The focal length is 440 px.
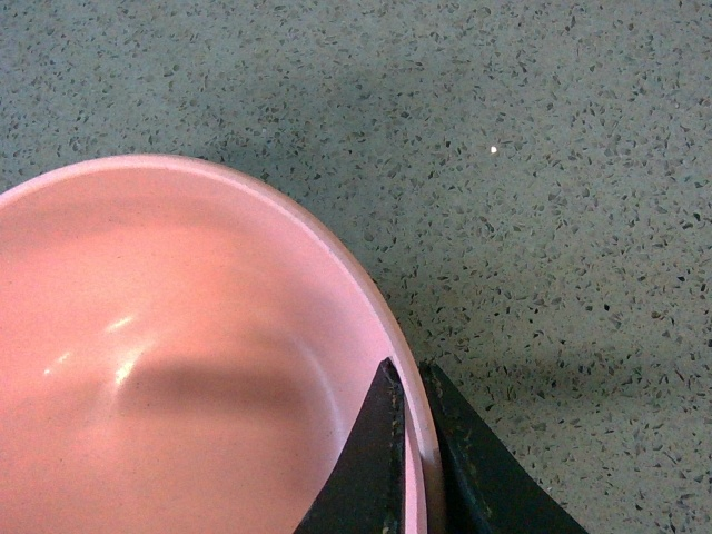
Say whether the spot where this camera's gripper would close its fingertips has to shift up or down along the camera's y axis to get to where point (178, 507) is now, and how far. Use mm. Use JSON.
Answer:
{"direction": "down", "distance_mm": 46}

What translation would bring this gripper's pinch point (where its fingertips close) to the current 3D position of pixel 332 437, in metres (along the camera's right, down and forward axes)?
(-0.015, 0.025, 0.026)

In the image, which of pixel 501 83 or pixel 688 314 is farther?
pixel 501 83

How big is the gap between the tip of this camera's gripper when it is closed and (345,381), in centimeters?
2.7

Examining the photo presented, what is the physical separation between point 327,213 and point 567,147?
92 millimetres

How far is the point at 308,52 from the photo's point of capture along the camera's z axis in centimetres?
18.6

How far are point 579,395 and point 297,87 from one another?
155 millimetres

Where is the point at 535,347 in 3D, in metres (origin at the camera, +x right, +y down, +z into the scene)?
(0.059, 0.025, 0.145)

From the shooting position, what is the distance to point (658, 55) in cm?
16.7

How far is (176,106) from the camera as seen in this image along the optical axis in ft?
0.613

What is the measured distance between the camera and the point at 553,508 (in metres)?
0.060

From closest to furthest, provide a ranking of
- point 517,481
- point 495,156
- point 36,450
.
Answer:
point 517,481 < point 36,450 < point 495,156

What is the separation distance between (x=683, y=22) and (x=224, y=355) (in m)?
0.209

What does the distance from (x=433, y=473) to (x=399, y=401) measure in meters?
0.014

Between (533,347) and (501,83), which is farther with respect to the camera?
(501,83)

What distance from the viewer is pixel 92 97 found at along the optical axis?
19.3cm

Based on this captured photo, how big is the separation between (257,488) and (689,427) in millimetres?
131

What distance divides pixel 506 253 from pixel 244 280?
0.089 m

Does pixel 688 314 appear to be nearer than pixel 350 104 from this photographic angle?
Yes

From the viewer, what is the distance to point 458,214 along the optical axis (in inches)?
6.30

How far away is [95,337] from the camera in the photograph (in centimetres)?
13.4

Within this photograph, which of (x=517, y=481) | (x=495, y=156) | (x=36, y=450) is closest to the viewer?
(x=517, y=481)

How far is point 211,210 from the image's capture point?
100 mm

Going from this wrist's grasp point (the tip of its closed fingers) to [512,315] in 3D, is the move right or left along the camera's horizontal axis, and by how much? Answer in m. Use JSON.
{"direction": "right", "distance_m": 0.044}

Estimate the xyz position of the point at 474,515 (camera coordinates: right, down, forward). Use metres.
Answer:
(0.017, 0.034, 0.062)

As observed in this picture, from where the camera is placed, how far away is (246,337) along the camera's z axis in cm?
13.4

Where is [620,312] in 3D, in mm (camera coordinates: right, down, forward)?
(87, 13, 145)
